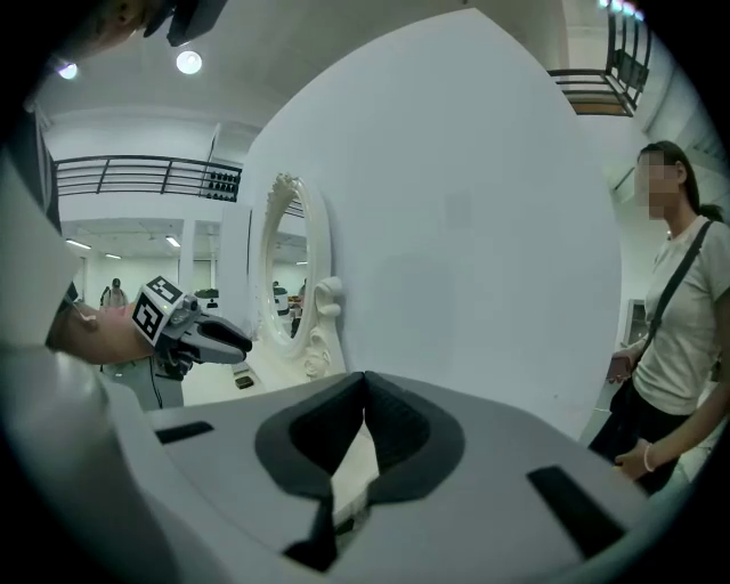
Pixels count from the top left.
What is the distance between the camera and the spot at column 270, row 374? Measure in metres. roughly 0.567 m
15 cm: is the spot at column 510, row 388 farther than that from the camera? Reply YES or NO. YES
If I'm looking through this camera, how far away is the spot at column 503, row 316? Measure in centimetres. roughly 20.9 cm
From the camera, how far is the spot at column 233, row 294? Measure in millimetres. roughly 1251 mm
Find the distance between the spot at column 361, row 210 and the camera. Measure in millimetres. roughly 389 mm
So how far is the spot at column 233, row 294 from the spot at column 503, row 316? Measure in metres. roughly 1.683 m
